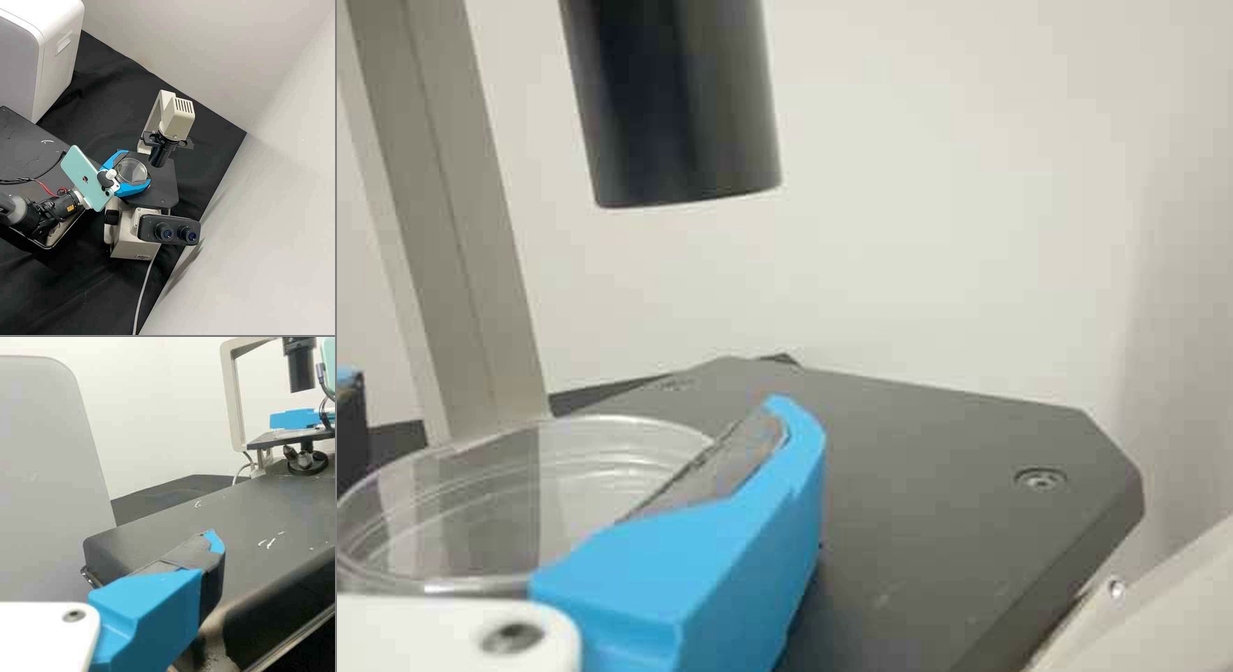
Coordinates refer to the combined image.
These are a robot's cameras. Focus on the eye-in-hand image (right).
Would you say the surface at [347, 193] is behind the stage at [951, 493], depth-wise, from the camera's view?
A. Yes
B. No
A

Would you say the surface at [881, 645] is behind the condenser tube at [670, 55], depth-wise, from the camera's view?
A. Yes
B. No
B

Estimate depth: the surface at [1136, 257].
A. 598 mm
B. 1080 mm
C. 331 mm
A

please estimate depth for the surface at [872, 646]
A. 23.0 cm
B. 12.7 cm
B

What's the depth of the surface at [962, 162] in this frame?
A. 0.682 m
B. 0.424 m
A

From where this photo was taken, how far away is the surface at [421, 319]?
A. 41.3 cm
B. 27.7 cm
B

